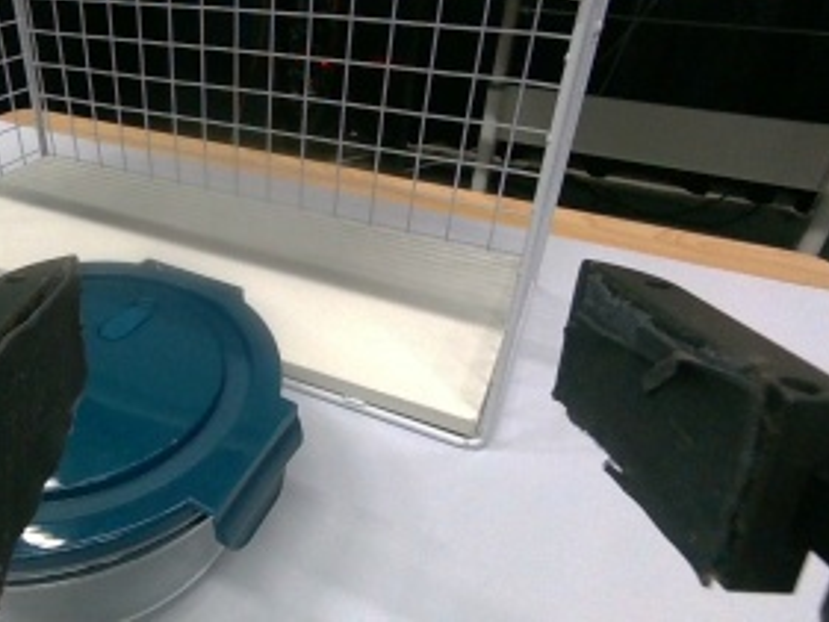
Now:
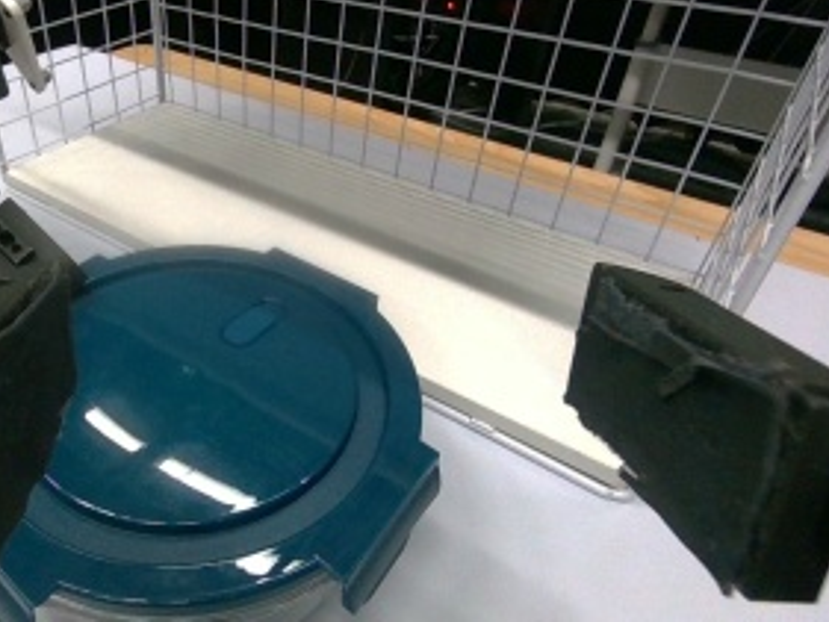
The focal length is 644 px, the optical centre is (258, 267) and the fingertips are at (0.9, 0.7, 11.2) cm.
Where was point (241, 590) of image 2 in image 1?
[122, 532]
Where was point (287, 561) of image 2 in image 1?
[163, 507]
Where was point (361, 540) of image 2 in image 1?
[229, 482]
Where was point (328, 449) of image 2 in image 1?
[198, 414]
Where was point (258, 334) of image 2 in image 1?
[132, 329]
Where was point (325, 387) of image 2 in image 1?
[195, 366]
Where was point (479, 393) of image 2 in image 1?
[348, 374]
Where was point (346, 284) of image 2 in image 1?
[214, 281]
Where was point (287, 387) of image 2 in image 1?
[160, 369]
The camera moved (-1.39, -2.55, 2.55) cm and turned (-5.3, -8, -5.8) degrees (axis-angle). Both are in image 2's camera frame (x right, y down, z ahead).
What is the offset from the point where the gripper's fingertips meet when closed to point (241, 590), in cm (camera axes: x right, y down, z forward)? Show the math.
Match in image 1: (122, 532)
Lens distortion: small
With the camera's turn undone = (122, 532) rotated by (5.3, 8, 5.8) degrees = (195, 450)
Disparity in y = 450 - 590 = -140 px
Pixels from centre = 450 - 267 = 183 px
Depth = (focal length * move down - pixels from centre * move ahead) / disparity = (644 * (-2.55) - 183 * 2.55) / (-140) = (-1642.2 - 466.65) / (-140) = -2108.85 / (-140) = 15.1 cm
Right of the camera = (x - centre x) * depth / focal length = (241 - 258) * 15.1 / 644 = -0.4 cm
Down from the camera = (y - centre y) * depth / focal length = (590 - 267) * 15.1 / 644 = 7.6 cm
From the fingertips = (right, down, depth) - fingertips = (-0.4, 7.6, 15.1) - (0.9, 0.7, 11.2) = (-1.3, 6.9, 3.9) cm
Between the fingers? no
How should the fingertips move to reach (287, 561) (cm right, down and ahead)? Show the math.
Match in image 1: (163, 507)
Lens distortion: small
With the camera's turn undone = (163, 507) rotated by (5.3, 8, 5.8) degrees = (235, 433)
Disparity in y = 433 - 561 = -128 px
Pixels from centre = 433 - 267 = 166 px
Depth = (focal length * move down - pixels from centre * move ahead) / disparity = (644 * (-2.55) - 166 * 2.55) / (-128) = (-1642.2 - 423.3) / (-128) = -2065.5 / (-128) = 16.1 cm
Right of the camera = (x - centre x) * depth / focal length = (287 - 258) * 16.1 / 644 = 0.7 cm
Down from the camera = (y - centre y) * depth / focal length = (561 - 267) * 16.1 / 644 = 7.4 cm
From the fingertips = (right, down, depth) - fingertips = (0.7, 7.4, 16.1) - (0.9, 0.7, 11.2) = (-0.2, 6.7, 4.9) cm
Between the fingers? no
